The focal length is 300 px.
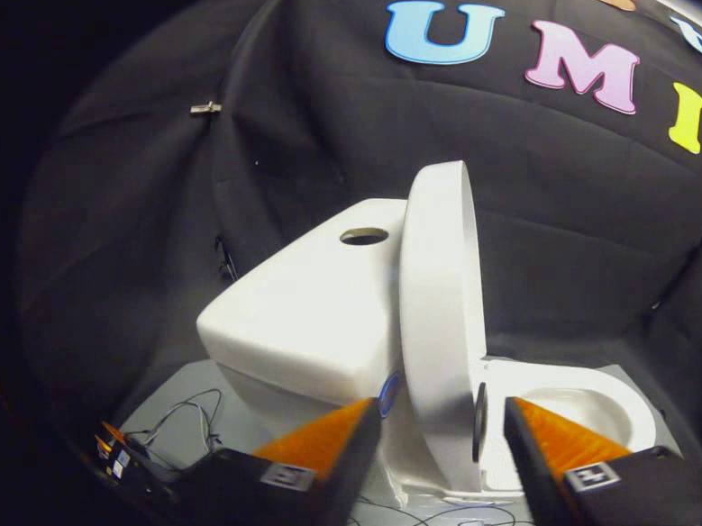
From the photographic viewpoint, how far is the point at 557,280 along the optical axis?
0.751 meters

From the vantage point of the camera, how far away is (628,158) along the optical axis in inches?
19.84

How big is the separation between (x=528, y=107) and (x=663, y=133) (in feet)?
1.554

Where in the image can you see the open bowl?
[585, 400]

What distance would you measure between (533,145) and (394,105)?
380 millimetres

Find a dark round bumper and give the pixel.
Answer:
[481,421]

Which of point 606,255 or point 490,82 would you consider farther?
point 606,255

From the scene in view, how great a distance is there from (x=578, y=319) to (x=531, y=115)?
2.663 ft

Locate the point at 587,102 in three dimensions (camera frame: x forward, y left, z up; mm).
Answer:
(483, -559, 530)

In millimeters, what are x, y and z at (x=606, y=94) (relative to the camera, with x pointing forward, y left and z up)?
(446, -615, 577)

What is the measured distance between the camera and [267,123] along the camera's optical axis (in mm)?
781

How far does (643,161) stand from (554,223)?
387 millimetres

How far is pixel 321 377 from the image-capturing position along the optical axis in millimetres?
152

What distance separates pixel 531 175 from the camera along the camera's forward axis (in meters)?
0.635

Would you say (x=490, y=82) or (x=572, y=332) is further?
(x=572, y=332)

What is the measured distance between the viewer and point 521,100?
1.809 ft

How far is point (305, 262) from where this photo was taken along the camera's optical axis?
261 millimetres

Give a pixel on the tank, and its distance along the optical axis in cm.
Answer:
(296, 327), 17.6 cm

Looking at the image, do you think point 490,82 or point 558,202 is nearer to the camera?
point 490,82

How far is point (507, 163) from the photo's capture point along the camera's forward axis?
64.2cm
